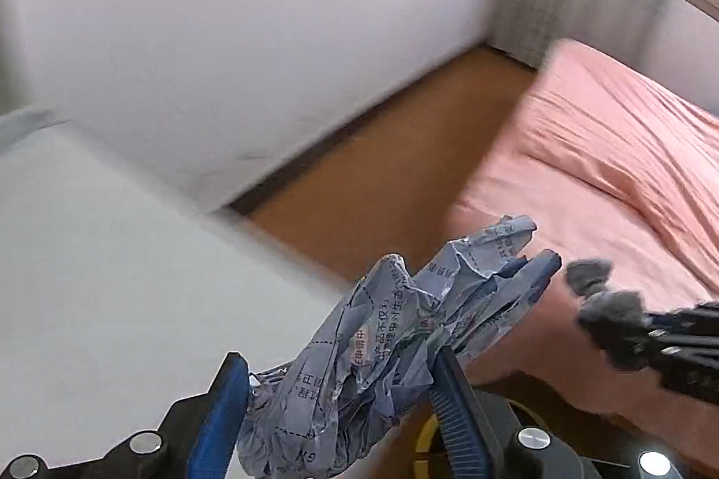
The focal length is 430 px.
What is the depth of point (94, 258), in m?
0.232
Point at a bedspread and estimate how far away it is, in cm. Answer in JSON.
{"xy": [645, 190], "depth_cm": 81.5}
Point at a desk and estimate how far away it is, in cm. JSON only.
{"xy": [19, 254], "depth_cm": 22.5}
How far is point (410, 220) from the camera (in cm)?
126.4
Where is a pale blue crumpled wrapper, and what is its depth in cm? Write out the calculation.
Position in the image: (374, 358)
Edge pixels: (345, 295), (428, 391)
Apparent span = √((428 − 345)² + (391 − 295)²) = 127 px
Real span ≈ 3.8 cm
Distance = focal length × real span ÷ apparent span = 430 × 3.8 ÷ 127 = 12.9 cm
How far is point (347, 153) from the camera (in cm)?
144.6
